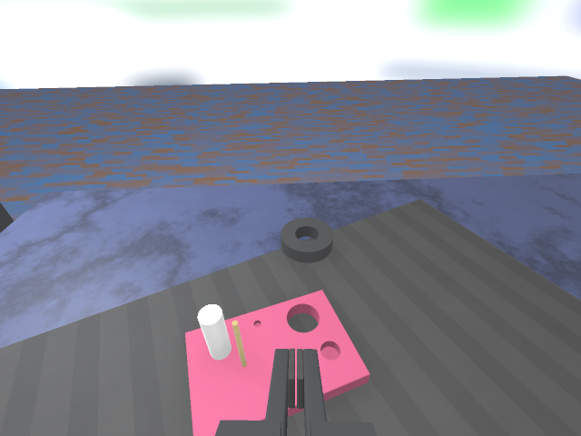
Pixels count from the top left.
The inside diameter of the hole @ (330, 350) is 18 mm.
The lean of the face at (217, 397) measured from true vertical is 90°.
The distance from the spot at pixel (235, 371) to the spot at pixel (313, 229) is 206 mm.
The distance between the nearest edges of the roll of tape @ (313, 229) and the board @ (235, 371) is 56 mm.
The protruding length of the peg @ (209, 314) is 54 mm.
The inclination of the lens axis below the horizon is 37°.
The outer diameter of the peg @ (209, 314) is 19 mm.
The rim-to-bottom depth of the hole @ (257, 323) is 5 mm.
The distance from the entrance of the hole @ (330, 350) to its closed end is 10 mm.
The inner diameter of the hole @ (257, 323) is 7 mm.
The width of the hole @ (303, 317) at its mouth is 33 mm.
